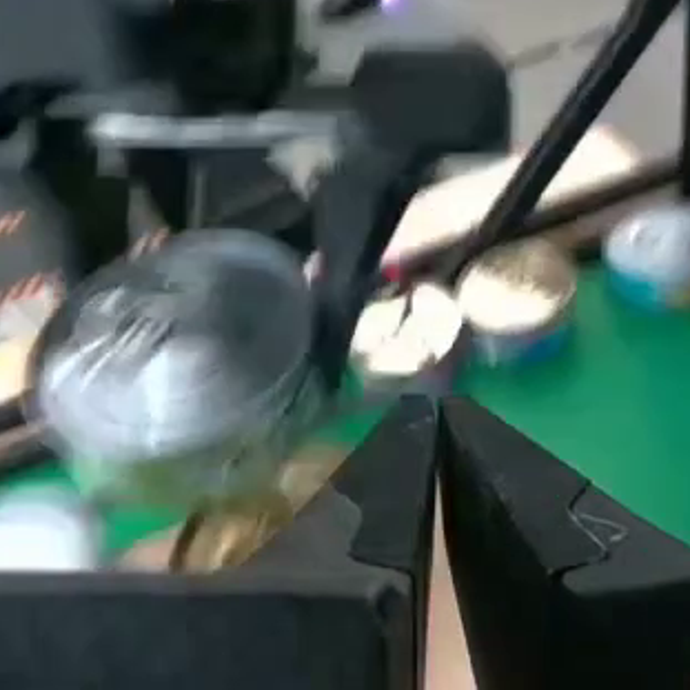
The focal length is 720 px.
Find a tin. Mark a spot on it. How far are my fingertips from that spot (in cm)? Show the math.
Where the fingertips would meet: pixel (436, 423), depth ~ 11.0 cm
Tin: pixel (520, 280), depth ~ 53.0 cm
Forward = object depth - fingertip depth = 53.0 - 11.0 = 42.0 cm
Right of the fingertips ~ 10.1 cm
Down from the fingertips ~ -3.2 cm
Distance = sqrt(forward**2 + right**2 + down**2) = sqrt(42.0**2 + 10.1**2 + (-3.2)**2) = 43.3 cm
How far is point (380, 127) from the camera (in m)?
0.182
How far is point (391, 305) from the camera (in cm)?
55.7
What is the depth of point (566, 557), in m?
0.060
